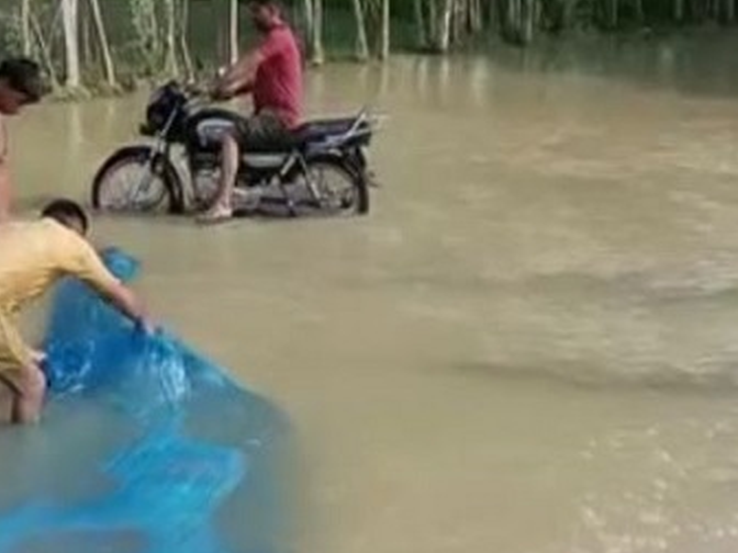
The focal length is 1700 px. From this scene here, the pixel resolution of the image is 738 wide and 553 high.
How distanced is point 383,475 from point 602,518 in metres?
0.64

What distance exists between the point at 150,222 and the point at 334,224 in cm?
91

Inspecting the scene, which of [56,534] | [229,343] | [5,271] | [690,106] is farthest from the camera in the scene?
[690,106]

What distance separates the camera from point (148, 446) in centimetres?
461

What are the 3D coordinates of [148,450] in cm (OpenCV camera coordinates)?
(-59, 47, 457)

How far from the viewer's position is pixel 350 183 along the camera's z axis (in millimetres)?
8631

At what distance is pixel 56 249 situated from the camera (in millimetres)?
4866

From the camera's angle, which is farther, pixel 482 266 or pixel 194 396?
pixel 482 266

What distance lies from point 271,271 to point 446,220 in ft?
5.48

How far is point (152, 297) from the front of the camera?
6931 mm

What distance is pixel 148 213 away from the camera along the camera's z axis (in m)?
8.45

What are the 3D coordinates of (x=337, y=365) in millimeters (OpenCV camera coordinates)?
(-112, 313, 5988)

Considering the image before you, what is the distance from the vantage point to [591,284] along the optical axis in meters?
7.51

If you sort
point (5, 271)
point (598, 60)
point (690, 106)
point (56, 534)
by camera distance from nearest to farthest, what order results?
point (56, 534)
point (5, 271)
point (690, 106)
point (598, 60)

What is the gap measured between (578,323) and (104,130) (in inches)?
239

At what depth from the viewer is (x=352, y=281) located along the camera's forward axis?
729 cm

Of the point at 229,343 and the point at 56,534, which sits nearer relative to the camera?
the point at 56,534

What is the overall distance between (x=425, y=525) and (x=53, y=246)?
1.34 m

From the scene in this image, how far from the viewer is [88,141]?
453 inches

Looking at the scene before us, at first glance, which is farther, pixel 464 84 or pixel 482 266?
pixel 464 84

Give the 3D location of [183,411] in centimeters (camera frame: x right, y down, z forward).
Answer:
(-53, 39, 485)

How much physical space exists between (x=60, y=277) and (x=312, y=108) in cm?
891

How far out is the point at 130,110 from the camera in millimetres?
13106
